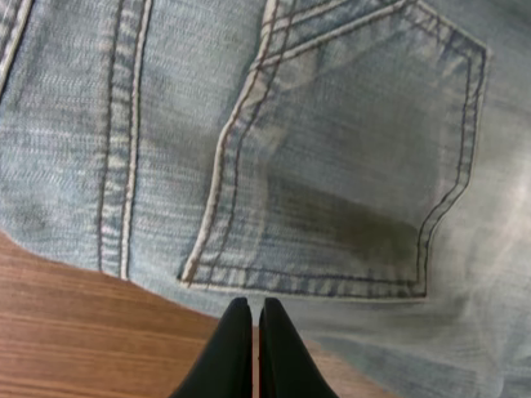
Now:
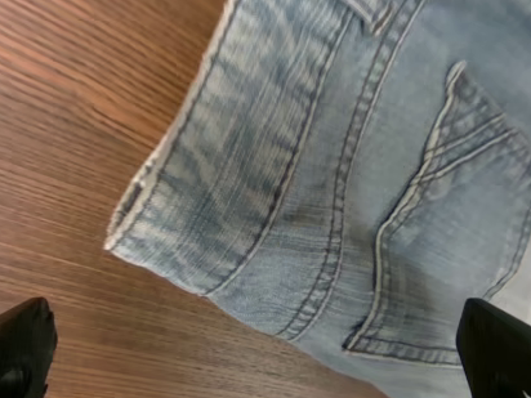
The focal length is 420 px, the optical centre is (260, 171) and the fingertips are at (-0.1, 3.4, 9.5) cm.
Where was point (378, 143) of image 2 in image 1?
[178, 18]
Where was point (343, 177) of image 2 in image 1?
[126, 62]
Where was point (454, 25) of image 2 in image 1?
out of view
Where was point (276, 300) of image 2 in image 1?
[64, 223]
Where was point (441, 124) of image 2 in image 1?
out of view
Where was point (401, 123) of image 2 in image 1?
out of view
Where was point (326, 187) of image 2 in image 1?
[93, 73]
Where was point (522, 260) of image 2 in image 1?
[473, 169]
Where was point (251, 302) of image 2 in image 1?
[26, 225]
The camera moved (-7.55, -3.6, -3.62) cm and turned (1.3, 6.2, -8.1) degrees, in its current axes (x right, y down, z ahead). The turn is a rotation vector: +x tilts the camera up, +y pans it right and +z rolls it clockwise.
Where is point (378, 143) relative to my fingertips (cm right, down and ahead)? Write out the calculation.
In image 1: (178, 18)
Lens distortion: small
With the camera's turn undone = (178, 18) rotated by (-1.3, -6.2, 8.1) degrees = (153, 12)
Parallax in x = 153 - 378 = -225 px
Pixels from centre = 153 - 260 = -107 px
Depth = (focal length * move right - pixels from centre * move ahead) / parallax = (420 * (-7.55) - (-107) * (-3.62)) / (-225) = (-3171 - 387.34) / (-225) = -3558.34 / (-225) = 15.8 cm
Right of the camera = (x - centre x) * depth / focal length = (378 - 260) * 15.8 / 420 = 4.4 cm
Down from the camera = (y - centre y) * depth / focal length = (143 - 171) * 15.8 / 420 = -1.1 cm
Offset = (right, down, depth) - fingertips = (4.4, -1.1, 15.8) - (-0.1, 3.4, 9.5) = (4.5, -4.5, 6.3) cm
Is that point where the fingertips would close? no
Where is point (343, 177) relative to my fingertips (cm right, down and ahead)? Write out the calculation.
In image 1: (126, 62)
Lens distortion: small
With the camera's turn undone = (126, 62) rotated by (-1.3, -6.2, 8.1) degrees = (92, 46)
Parallax in x = 92 - 343 = -251 px
Pixels from centre = 92 - 260 = -168 px
Depth = (focal length * move right - pixels from centre * move ahead) / parallax = (420 * (-7.55) - (-168) * (-3.62)) / (-251) = (-3171 - 608.16) / (-251) = -3779.16 / (-251) = 15.1 cm
Right of the camera = (x - centre x) * depth / focal length = (343 - 260) * 15.1 / 420 = 3.0 cm
Down from the camera = (y - centre y) * depth / focal length = (177 - 171) * 15.1 / 420 = 0.2 cm
Offset = (right, down, depth) - fingertips = (3.0, 0.2, 15.1) - (-0.1, 3.4, 9.5) = (3.1, -3.2, 5.6) cm
Is that point where the fingertips would close? no
